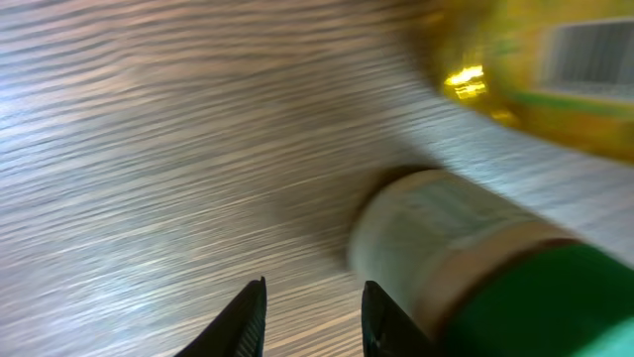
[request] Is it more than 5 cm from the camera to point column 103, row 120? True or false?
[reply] True.
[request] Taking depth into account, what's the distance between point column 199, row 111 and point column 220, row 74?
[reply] 1.4 cm.
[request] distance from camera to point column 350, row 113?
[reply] 12.0 cm.
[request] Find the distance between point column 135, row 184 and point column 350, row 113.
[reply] 8.0 cm.
